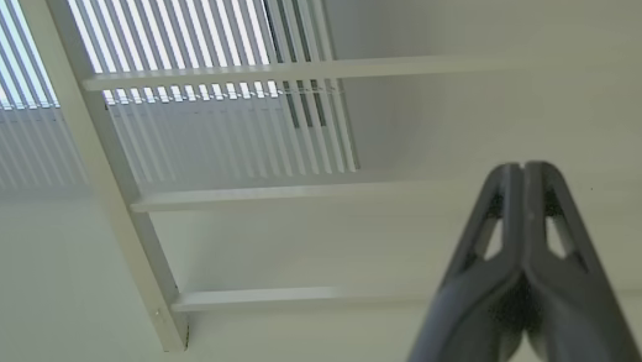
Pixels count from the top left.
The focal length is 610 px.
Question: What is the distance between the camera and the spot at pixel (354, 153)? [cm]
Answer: 110.4 cm

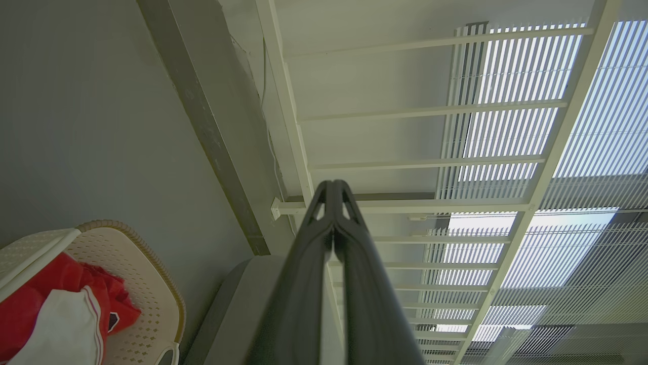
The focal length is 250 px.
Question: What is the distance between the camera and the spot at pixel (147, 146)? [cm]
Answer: 52.8 cm

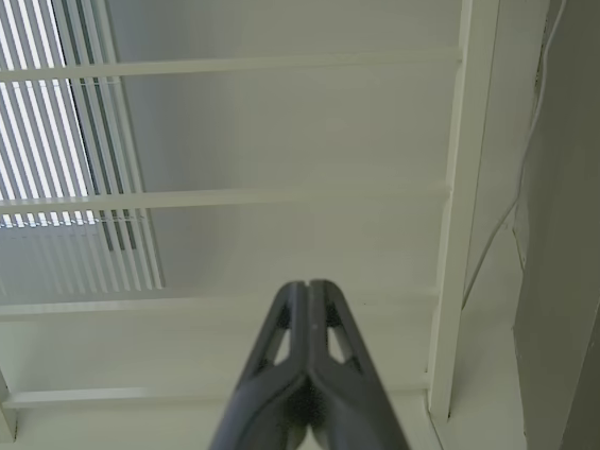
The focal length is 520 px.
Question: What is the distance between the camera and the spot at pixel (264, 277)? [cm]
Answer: 107.8 cm

